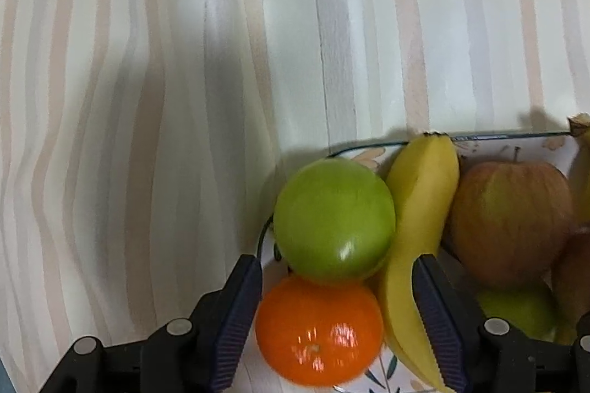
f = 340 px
Q1. Determine the physical width of the glossy green apple. Measure in cm. Roughly is fine. Leave out the unit.
A1. 5

Q2. The round orange mandarin @ (319, 331) is how far from the glossy green apple @ (336, 218) (cm)? Roughly is fine. Leave out the unit.
A2. 5

